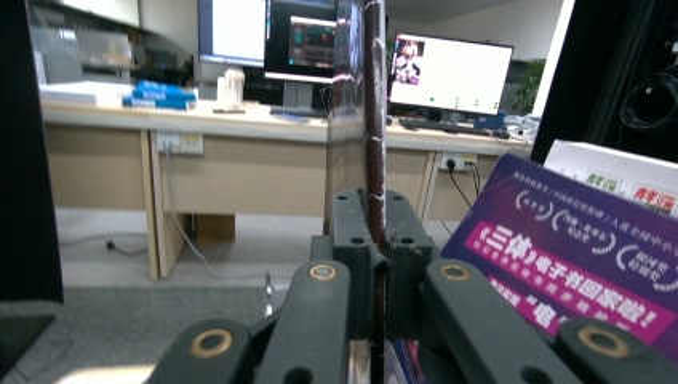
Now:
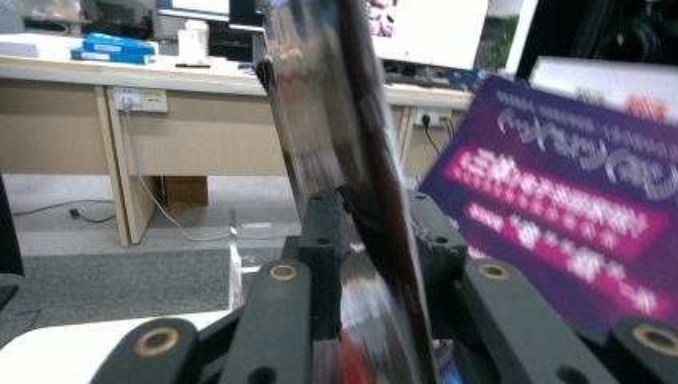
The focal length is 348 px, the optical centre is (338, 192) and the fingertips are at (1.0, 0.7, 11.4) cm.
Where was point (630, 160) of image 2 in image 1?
[639, 255]
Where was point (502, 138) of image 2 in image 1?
[518, 215]
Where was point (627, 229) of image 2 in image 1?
[636, 318]
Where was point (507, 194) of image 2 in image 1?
[523, 270]
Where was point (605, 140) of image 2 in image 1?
[614, 230]
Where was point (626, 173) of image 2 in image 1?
[634, 265]
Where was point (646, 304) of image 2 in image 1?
out of view
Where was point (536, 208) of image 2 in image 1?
[550, 287]
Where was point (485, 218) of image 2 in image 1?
[502, 292]
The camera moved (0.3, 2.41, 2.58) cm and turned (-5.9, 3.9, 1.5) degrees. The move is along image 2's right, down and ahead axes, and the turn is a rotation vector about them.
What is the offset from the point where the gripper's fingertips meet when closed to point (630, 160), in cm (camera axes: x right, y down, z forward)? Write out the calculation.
Match in image 1: (639, 255)
Lens distortion: small
Without the rotation = (639, 255) rotated by (5.9, -3.9, -1.5) degrees = (598, 209)
Parallax in y = 209 - 160 = 49 px
Pixels from centre = 209 - 192 = 17 px
Depth = (focal length × move down - pixels from centre × move ahead) / parallax = (348 × 2.41 - 17 × 2.58) / 49 = (838.68 - 43.86) / 49 = 794.82 / 49 = 16.2 cm
Right of the camera ≈ 13.8 cm
Down from the camera ≈ -1.5 cm
Offset = (right, down, depth) - fingertips = (13.8, -1.5, 16.2) - (1.0, 0.7, 11.4) = (12.8, -2.2, 4.8) cm
Between the fingers? no
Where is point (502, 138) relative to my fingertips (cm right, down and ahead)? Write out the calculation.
Match in image 1: (518, 215)
Lens distortion: small
Without the rotation = (518, 215) rotated by (5.9, -3.9, -1.5) degrees = (489, 175)
Parallax in y = 175 - 138 = 37 px
Pixels from centre = 175 - 192 = -17 px
Depth = (focal length × move down - pixels from centre × move ahead) / parallax = (348 × 2.41 - (-17) × 2.58) / 37 = (838.68 - (-43.86)) / 37 = 882.54 / 37 = 23.9 cm
Right of the camera = (x - centre x) × depth / focal length = (502 - 338) × 23.9 / 348 = 11.3 cm
Down from the camera = (y - centre y) × depth / focal length = (138 - 192) × 23.9 / 348 = -3.7 cm
Offset = (right, down, depth) - fingertips = (11.3, -3.7, 23.9) - (1.0, 0.7, 11.4) = (10.3, -4.4, 12.5) cm
Between the fingers? no
